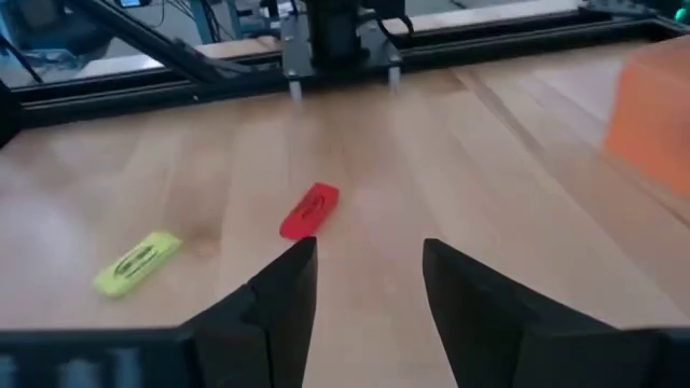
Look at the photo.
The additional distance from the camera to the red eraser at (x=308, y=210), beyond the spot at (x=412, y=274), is 0.040 meters.
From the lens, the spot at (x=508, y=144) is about 0.281 meters away.
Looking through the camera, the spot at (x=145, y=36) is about 0.328 meters away.
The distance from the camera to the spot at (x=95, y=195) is 0.274 meters.
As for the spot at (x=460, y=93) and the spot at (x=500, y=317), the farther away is the spot at (x=460, y=93).
